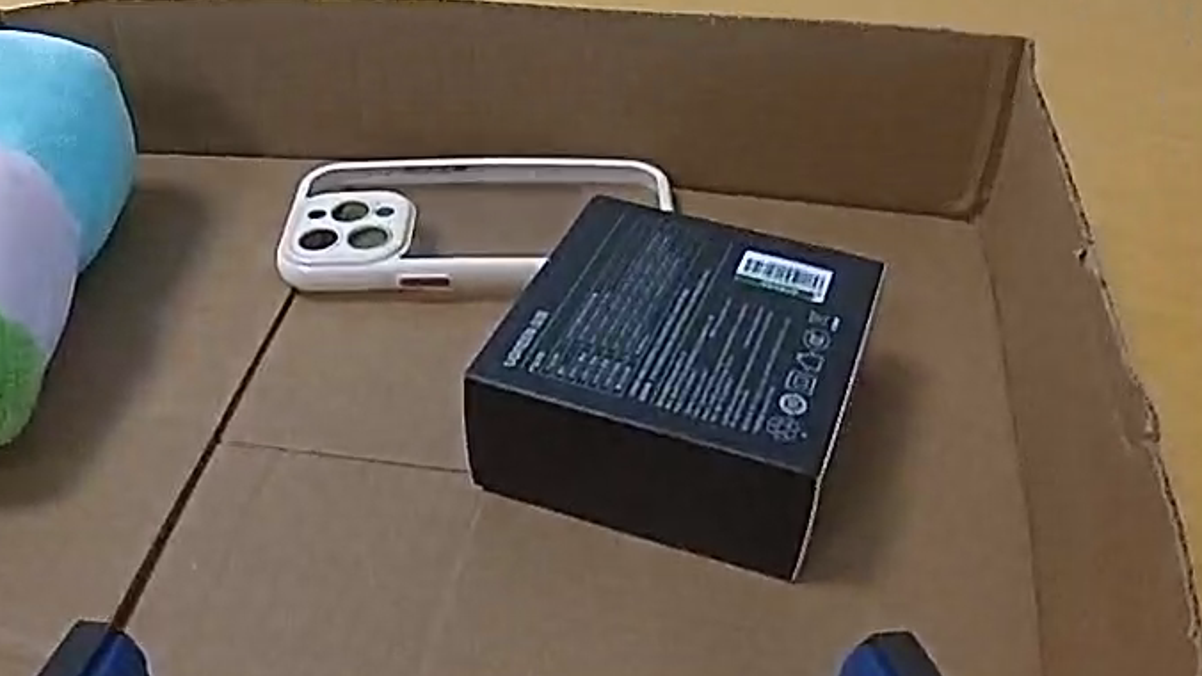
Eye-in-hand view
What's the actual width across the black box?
9.9cm
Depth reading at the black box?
28.7cm
